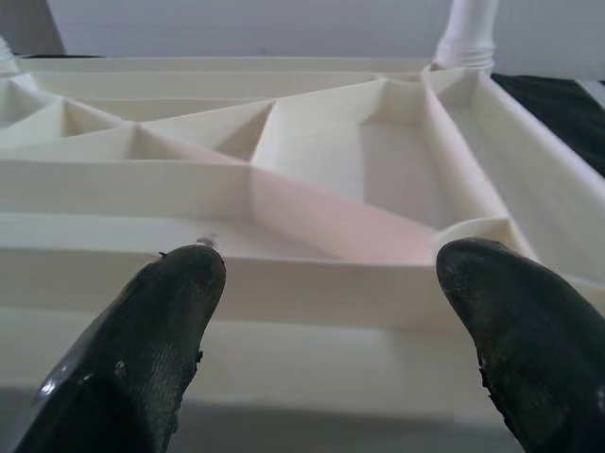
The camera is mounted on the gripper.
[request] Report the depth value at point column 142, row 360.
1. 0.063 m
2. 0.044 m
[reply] 1. 0.063 m
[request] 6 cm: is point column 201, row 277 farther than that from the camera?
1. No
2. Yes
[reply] 2. Yes
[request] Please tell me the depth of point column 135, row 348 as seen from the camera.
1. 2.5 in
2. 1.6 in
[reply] 1. 2.5 in
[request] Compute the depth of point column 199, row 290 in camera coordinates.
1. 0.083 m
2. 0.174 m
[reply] 1. 0.083 m
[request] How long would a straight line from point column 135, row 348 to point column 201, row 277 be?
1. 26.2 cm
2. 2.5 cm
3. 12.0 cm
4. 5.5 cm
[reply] 2. 2.5 cm
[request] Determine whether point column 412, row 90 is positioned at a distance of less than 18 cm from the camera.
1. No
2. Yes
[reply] 1. No
